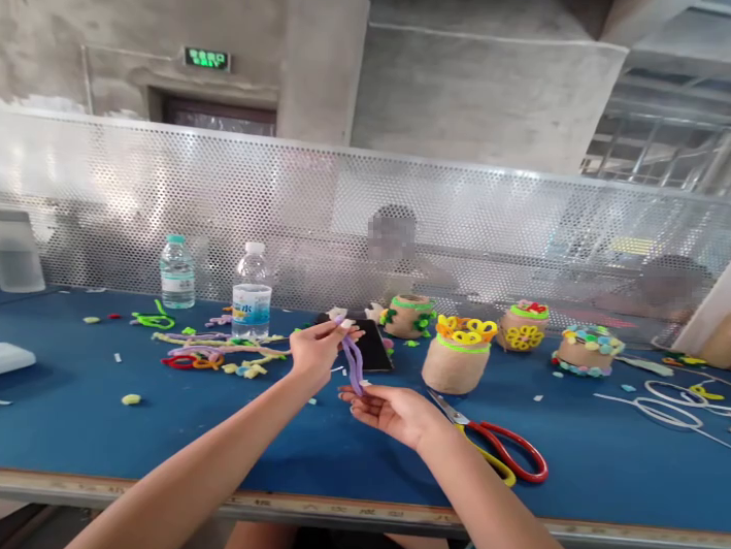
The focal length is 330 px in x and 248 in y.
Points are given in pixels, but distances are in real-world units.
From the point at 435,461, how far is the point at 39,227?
106.4cm

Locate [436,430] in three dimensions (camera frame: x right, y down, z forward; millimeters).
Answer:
(72, 207, 301)

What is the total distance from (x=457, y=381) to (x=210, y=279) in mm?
713

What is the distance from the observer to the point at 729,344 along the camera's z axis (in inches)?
29.62

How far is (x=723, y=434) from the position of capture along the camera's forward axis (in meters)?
0.456

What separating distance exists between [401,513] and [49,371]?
1.670 feet

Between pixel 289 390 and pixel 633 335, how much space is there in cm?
116.6

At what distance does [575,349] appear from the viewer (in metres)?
0.618

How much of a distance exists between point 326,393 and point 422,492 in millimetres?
201

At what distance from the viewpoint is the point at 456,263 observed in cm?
153.5

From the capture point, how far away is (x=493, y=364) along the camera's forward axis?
64.2 cm

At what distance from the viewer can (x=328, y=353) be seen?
386 millimetres

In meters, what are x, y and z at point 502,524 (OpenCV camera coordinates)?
(0.112, 0.269, 0.229)

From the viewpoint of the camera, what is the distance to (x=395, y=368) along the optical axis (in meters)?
0.550

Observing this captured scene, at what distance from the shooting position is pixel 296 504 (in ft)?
0.864

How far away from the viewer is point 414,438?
305 mm

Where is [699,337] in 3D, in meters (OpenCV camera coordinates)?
(0.889, 0.224, 0.835)
